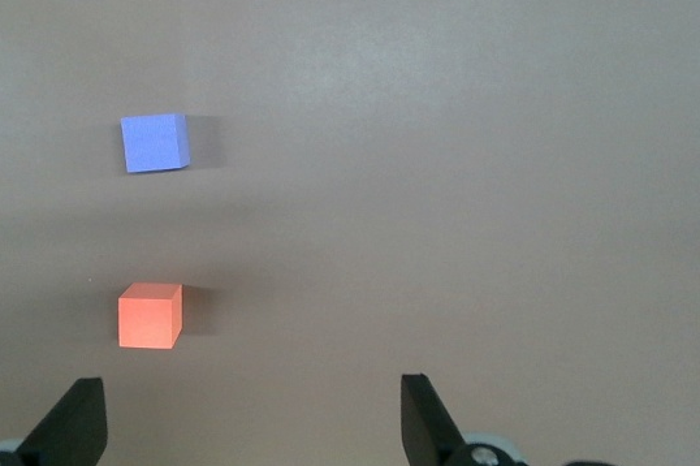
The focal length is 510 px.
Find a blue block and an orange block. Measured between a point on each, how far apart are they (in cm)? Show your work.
Blue block: at (155, 139), depth ≈ 54.8 cm
Orange block: at (148, 306), depth ≈ 58.0 cm
Offset across the image ≈ 18.9 cm
Depth offset = 58.0 - 54.8 = 3.2 cm
Straight-line distance = √(offset across the image² + depth offset²) = √(18.9² + 3.2²) = 19.2 cm
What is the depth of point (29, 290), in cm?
63.9
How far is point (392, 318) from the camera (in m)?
0.644
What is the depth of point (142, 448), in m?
0.674
